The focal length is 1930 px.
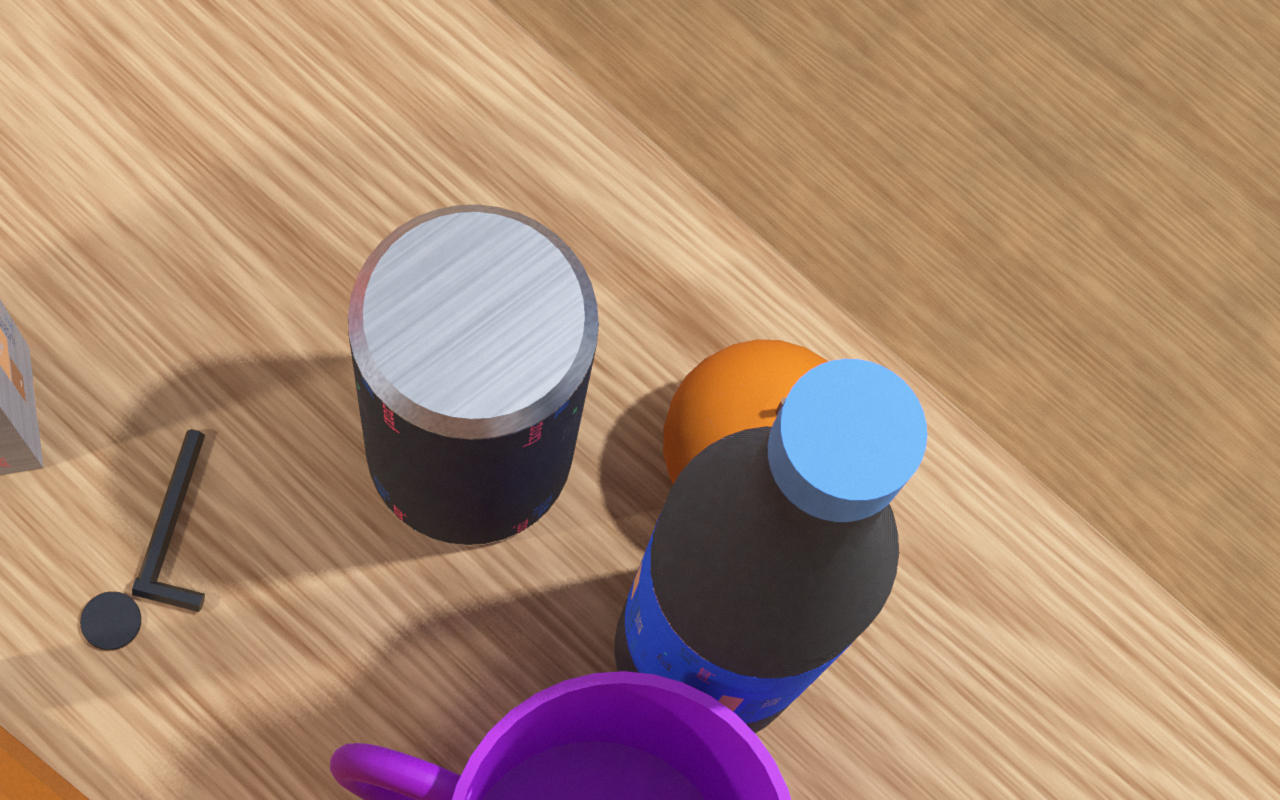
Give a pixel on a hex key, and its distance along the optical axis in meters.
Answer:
(166, 530), 0.598 meters

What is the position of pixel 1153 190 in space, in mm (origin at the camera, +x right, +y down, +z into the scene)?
(370, -151, 1387)

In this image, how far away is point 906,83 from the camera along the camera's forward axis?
1.40 metres

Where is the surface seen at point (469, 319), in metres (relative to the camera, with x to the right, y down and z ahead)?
(-0.045, -0.021, 0.505)

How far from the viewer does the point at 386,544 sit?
0.61 metres

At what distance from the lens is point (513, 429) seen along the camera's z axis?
50.0 centimetres

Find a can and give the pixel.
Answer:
(471, 369)

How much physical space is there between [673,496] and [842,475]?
0.310ft

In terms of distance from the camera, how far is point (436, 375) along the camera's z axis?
499 millimetres

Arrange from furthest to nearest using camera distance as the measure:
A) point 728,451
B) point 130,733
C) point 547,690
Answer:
1. point 130,733
2. point 547,690
3. point 728,451

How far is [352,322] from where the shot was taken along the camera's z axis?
0.50 metres

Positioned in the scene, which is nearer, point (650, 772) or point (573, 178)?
point (650, 772)

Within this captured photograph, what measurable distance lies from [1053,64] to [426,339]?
100.5cm

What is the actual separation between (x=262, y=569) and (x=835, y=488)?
27.0cm

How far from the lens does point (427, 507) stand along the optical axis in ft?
1.88

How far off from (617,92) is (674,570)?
942 millimetres

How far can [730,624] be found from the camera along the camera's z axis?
0.46 metres

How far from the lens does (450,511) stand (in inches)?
22.39

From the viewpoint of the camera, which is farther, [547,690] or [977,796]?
[977,796]
